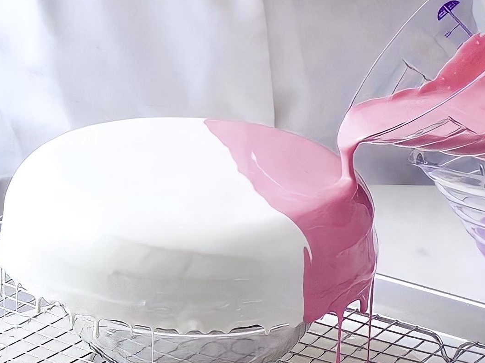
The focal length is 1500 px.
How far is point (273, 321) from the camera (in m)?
0.816
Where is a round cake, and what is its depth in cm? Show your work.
Position in the image: (186, 227)
Endpoints: (5, 215), (373, 239)
Apparent size = sqrt((373 - 5)^2 + (239 - 215)^2) = 369 px
Actual size ≈ 20.3 cm
Distance from the camera = focal length * actual size / apparent size = 1500 * 20.3 / 369 = 82.5 cm
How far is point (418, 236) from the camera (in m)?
1.101
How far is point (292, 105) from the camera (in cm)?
120.0
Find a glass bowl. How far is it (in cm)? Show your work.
Position in the image: (188, 351)
Endpoints: (82, 339), (289, 351)
Apparent size = sqrt((289 - 82)^2 + (351 - 339)^2) = 207 px
Actual size ≈ 11.7 cm
Distance from the camera = focal length * actual size / apparent size = 1500 * 11.7 / 207 = 84.8 cm
